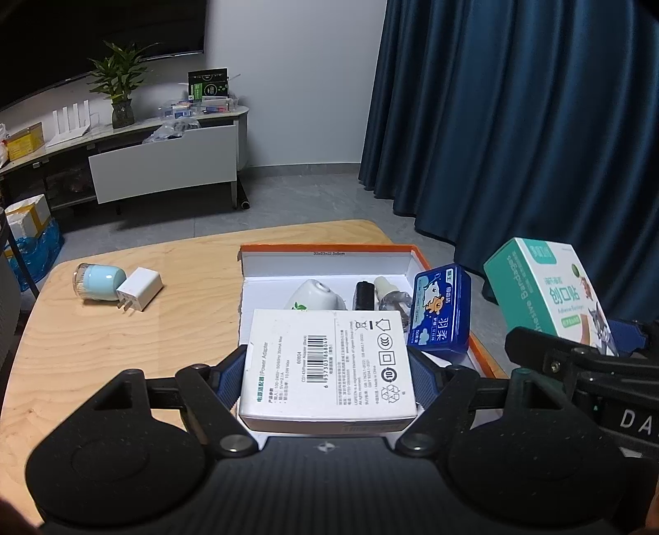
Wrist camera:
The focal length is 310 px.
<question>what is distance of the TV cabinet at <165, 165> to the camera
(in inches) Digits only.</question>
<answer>38.6</answer>
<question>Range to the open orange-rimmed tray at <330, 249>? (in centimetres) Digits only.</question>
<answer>37.9</answer>
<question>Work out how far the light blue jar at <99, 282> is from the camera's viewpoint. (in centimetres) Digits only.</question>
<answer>29.9</answer>
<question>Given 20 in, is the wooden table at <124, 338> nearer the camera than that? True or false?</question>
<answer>True.</answer>
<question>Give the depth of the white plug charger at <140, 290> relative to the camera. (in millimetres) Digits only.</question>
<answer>313</answer>
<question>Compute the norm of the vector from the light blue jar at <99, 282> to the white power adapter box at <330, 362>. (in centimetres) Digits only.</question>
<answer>32.6</answer>
